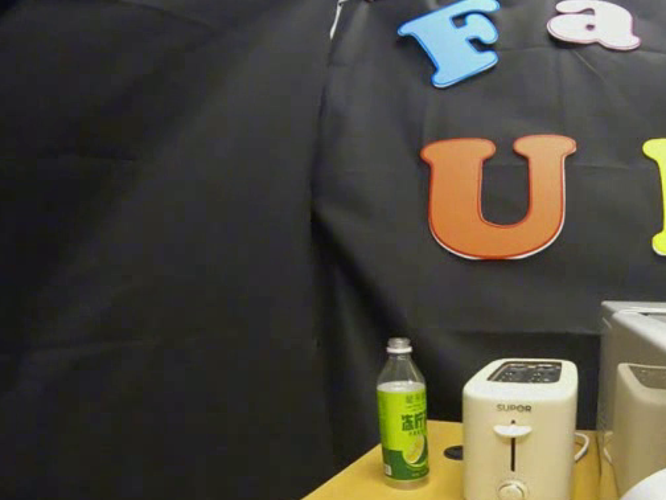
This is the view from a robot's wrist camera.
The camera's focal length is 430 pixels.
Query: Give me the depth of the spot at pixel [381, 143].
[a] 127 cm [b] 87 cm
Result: [b] 87 cm
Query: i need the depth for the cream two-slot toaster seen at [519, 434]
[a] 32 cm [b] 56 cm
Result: [a] 32 cm
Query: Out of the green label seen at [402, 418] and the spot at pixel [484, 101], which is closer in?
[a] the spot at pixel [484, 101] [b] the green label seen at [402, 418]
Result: [b] the green label seen at [402, 418]
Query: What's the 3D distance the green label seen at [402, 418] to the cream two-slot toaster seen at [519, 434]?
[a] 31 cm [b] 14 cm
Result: [b] 14 cm
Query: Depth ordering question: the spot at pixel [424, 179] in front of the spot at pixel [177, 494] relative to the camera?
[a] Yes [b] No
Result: [b] No
